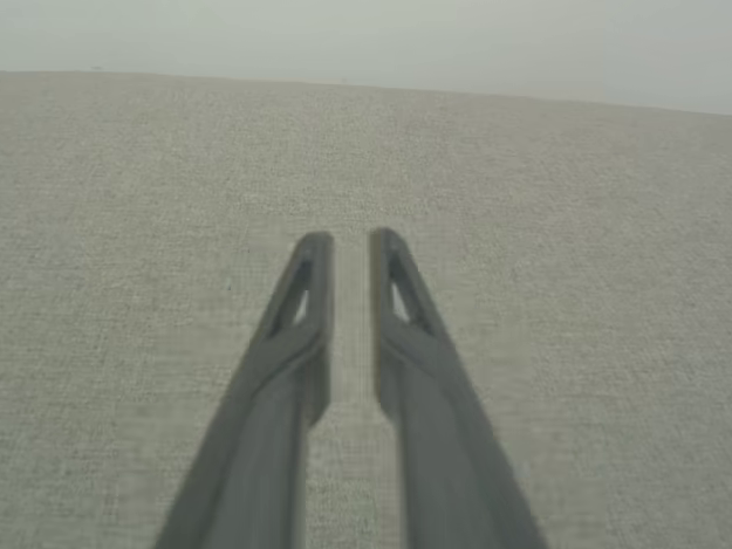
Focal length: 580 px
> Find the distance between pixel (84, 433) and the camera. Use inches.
roughly 8.3 inches
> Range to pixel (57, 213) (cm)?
roughly 29.7 centimeters
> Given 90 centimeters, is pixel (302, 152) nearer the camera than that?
yep
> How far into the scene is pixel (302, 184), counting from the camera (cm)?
roughly 33.2 centimeters
